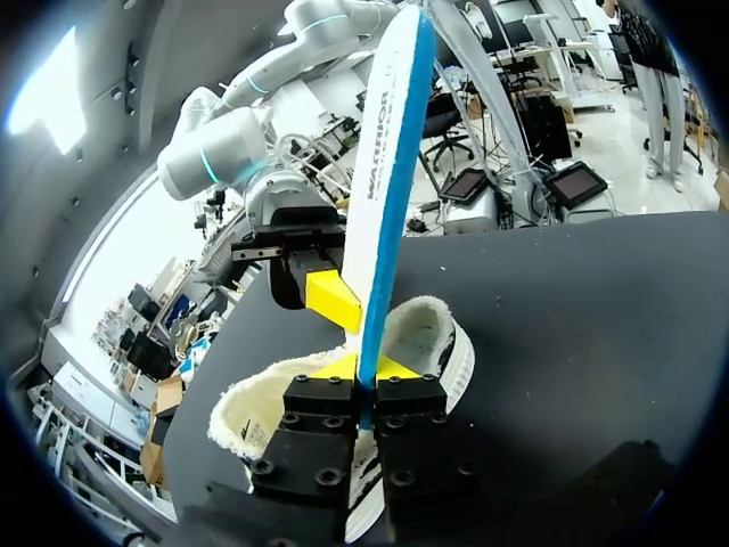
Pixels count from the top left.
(1) How far is the point at column 317, row 204 from where the picture was taken? Tell me briefly.
Solution: Approximately 21.7cm.
(2) More than 3.4cm between the camera and the point at column 294, row 460?
Solution: yes
(3) Give the depth of the point at column 365, row 345 relative to the camera. Tell me briefly.
Solution: Looks like 8.9cm.
(4) Which sits closer to the camera, the point at column 523, row 282 or the point at column 450, row 189, in this frame? Tell me briefly.
Solution: The point at column 523, row 282, it seems.
